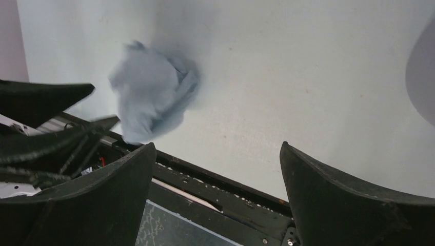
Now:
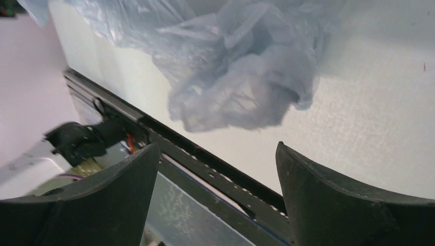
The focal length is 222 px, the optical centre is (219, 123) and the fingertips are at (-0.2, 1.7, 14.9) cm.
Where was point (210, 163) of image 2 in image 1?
[184, 171]
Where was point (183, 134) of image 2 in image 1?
[159, 149]
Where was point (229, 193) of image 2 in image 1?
[200, 194]
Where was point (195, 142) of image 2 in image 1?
[171, 154]
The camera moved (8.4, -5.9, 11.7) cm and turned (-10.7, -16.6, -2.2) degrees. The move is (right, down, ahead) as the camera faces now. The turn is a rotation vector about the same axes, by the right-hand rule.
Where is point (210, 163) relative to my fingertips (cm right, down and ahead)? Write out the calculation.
Match in image 1: (184, 171)
Lens distortion: small
With the camera's turn undone = (184, 171) rotated by (10.7, 16.6, 2.2) degrees = (248, 128)
Parallax in x = 248 - 210 = 38 px
Pixels from centre = 248 - 219 = 29 px
Depth = (focal length * move right - pixels from centre * move ahead) / parallax = (222 * 8.4 - 29 * 11.7) / 38 = (1864.8 - 339.3) / 38 = 1525.5 / 38 = 40.1 cm
Right of the camera = (x - centre x) * depth / focal length = (210 - 219) * 40.1 / 222 = -1.6 cm
Down from the camera = (y - centre y) * depth / focal length = (163 - 123) * 40.1 / 222 = 7.2 cm
From the fingertips = (right, down, depth) - fingertips = (-1.6, 7.2, 40.1) - (-0.2, 1.7, 14.9) = (-1.4, 5.5, 25.2) cm
Between the fingers? no
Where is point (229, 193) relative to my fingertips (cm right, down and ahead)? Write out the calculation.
Match in image 1: (200, 194)
Lens distortion: small
With the camera's turn undone = (200, 194) rotated by (10.7, 16.6, 2.2) degrees = (263, 151)
Parallax in y = 151 - 193 = -42 px
Pixels from centre = 151 - 123 = 28 px
Depth = (focal length * move down - pixels from centre * move ahead) / parallax = (222 * (-5.9) - 28 * 11.7) / (-42) = (-1309.8 - 327.6) / (-42) = -1637.4 / (-42) = 39.0 cm
Right of the camera: about 1.8 cm
Down from the camera: about 12.5 cm
From the fingertips = (right, down, depth) - fingertips = (1.8, 12.5, 39.0) - (-0.2, 1.7, 14.9) = (2.0, 10.8, 24.1) cm
Between the fingers? no
